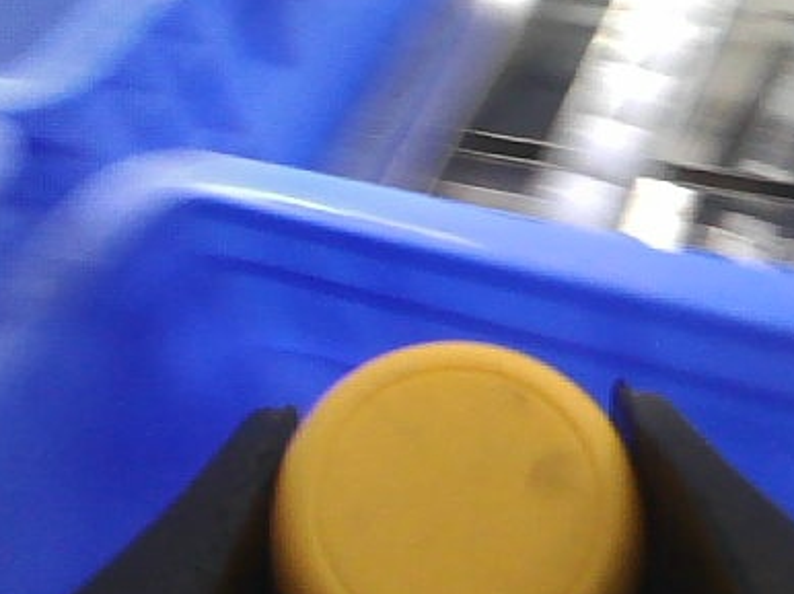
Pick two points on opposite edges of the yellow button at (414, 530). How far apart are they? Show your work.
True span: about 3.5 cm
Endpoints: (274, 530), (638, 530)
Span in pixels = 638 - 274 = 364 px
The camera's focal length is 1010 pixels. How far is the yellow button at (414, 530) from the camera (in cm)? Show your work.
Distance = focal length * true span / span in pixels = 1010 * 3.5 / 364 = 9.7 cm
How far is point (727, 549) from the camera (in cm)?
8.0
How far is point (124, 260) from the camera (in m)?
0.28
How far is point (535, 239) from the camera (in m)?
0.24
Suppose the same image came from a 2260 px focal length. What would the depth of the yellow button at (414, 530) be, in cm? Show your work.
Distance = focal length * true span / span in pixels = 2260 * 3.5 / 364 = 21.7 cm
